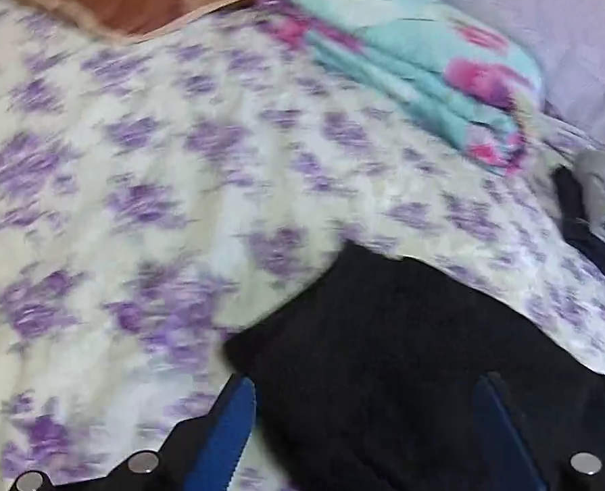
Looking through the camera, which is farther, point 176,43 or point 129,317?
point 176,43

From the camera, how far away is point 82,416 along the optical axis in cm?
15.2

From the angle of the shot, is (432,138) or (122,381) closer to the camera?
(122,381)

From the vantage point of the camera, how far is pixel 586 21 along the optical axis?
62.7 centimetres

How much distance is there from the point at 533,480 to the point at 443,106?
0.516 m

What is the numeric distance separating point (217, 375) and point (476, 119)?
1.510 feet

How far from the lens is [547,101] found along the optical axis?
2.521 ft

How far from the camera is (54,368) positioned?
0.524ft

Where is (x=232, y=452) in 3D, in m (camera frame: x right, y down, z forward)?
(-0.019, 0.050, 0.093)

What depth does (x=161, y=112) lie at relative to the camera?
329 millimetres

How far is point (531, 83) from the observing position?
585 mm

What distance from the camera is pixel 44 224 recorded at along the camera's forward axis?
21.0cm

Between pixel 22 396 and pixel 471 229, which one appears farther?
pixel 471 229

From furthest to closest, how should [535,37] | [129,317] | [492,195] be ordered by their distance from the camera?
[535,37] → [492,195] → [129,317]

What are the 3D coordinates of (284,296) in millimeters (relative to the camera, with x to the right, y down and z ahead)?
(-11, 31, 251)

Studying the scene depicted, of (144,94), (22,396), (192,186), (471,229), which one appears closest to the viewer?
(22,396)

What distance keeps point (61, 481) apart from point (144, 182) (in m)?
0.197

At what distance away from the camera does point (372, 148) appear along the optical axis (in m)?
0.422

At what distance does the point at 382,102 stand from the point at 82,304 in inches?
17.38

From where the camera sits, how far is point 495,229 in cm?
40.4

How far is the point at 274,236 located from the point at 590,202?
490 millimetres

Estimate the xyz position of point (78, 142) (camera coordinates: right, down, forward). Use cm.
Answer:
(-16.7, -7.7, 26.8)

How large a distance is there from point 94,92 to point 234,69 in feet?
0.533
